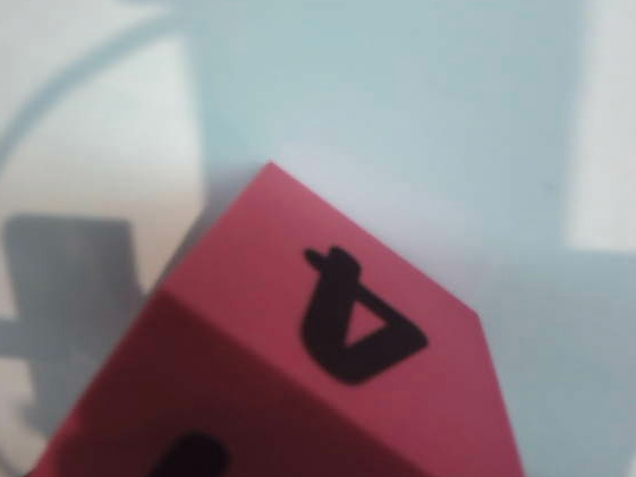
How far is pixel (472, 283) from where the picture was taken in millimeters? 104 millimetres
Pixel (270, 229) is how far from pixel (60, 113) in millimeters? 56 millimetres
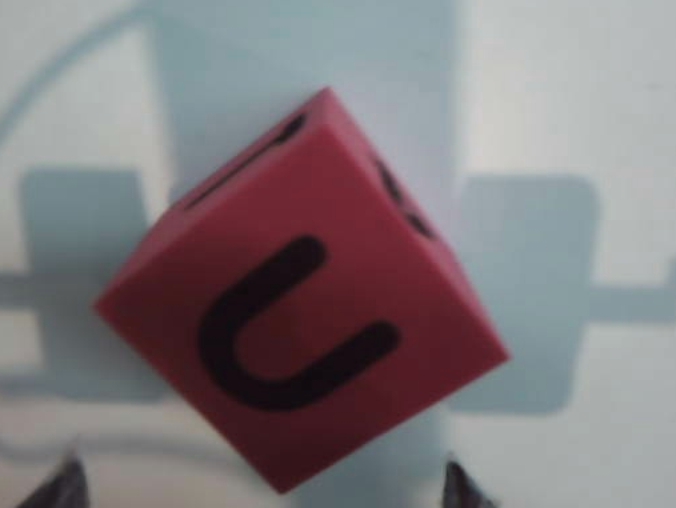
How far is pixel (36, 394) from where the picture was taken in millimeters? 167 millimetres
Pixel (6, 368) is how far from pixel (178, 143) in millimeters? 81 millimetres
